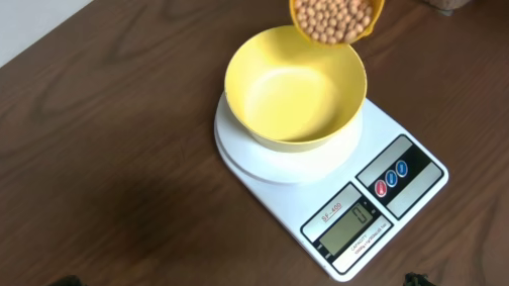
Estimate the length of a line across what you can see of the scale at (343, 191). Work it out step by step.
Actual size ≈ 15.1 cm
Opposite edges: (266, 207), (371, 102)
Size in the image = √((371 − 266)² + (207 − 102)²) = 148 px
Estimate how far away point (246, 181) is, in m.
0.32
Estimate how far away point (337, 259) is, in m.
0.29
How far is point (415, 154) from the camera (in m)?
0.31
